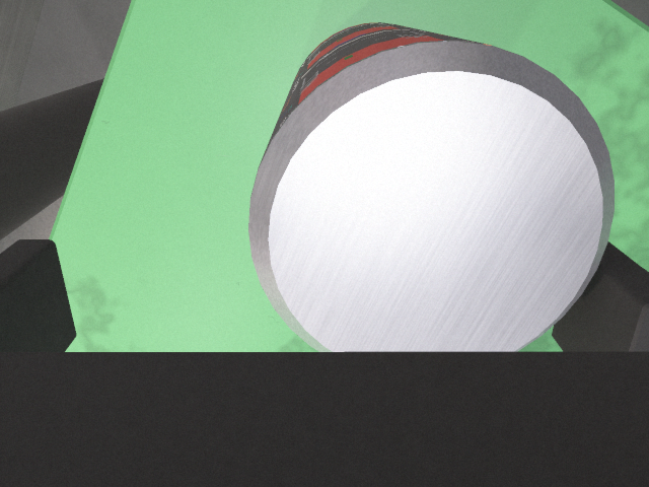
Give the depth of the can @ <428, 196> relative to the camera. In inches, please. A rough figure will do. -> Approx. 3 in.
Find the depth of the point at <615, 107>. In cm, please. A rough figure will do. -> Approx. 20 cm.
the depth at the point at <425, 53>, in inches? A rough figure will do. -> Approx. 3 in.
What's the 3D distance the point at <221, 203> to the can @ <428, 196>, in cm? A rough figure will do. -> Approx. 14 cm.
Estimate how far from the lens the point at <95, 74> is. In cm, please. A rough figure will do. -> Approx. 79 cm.
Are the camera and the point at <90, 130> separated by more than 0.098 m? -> Yes.
